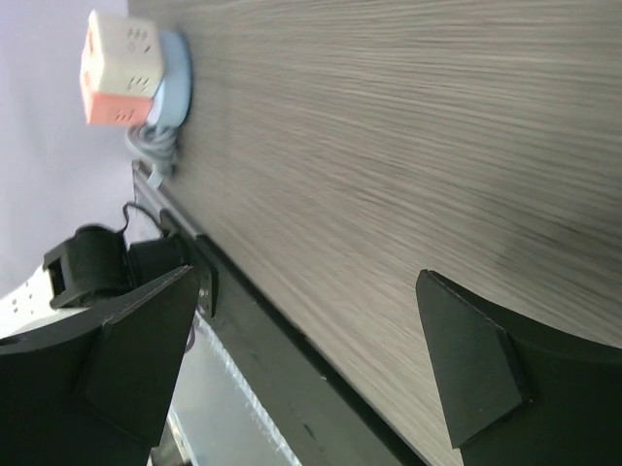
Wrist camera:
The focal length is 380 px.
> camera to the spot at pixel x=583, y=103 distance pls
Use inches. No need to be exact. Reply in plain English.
In camera coordinates, the spot at pixel x=583, y=103 has a depth of 5 inches.
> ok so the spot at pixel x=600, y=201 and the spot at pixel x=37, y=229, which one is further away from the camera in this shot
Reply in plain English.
Comparing the spot at pixel x=37, y=229 and the spot at pixel x=600, y=201, the more distant object is the spot at pixel x=37, y=229.
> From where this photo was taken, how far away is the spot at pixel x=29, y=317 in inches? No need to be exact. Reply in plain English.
The distance from the camera to the spot at pixel x=29, y=317 is 17 inches.
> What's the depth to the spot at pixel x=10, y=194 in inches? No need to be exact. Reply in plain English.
The spot at pixel x=10, y=194 appears at a camera distance of 24 inches.
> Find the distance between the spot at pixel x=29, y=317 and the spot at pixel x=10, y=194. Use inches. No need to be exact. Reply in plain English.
The estimated distance from the spot at pixel x=10, y=194 to the spot at pixel x=29, y=317 is 12 inches.
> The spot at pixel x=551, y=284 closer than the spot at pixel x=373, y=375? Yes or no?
yes
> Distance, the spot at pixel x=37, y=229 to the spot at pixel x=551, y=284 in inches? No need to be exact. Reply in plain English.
The segment joining the spot at pixel x=37, y=229 and the spot at pixel x=551, y=284 has a length of 30 inches.
